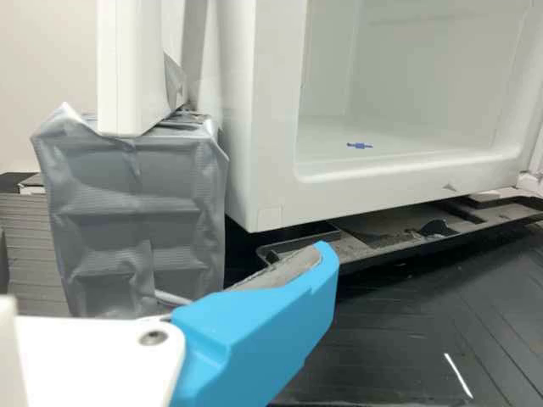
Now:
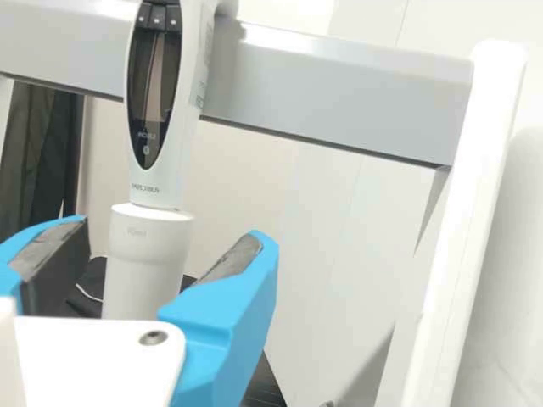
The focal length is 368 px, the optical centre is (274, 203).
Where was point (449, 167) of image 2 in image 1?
out of view
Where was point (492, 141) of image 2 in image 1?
out of view
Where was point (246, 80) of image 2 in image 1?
out of view
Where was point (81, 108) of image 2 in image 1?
out of view
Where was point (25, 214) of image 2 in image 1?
out of view
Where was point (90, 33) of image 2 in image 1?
out of view
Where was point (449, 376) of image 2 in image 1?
out of view
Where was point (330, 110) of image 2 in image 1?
out of view
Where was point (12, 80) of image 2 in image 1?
out of view
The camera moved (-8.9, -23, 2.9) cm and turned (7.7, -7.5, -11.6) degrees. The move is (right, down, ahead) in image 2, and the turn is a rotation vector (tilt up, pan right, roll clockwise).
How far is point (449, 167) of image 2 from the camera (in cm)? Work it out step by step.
Same point in image 1: out of view, so can't triangulate
Depth ≈ 17.3 cm
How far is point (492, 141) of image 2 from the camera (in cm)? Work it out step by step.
Same point in image 1: out of view, so can't triangulate
Depth ≈ 16.2 cm
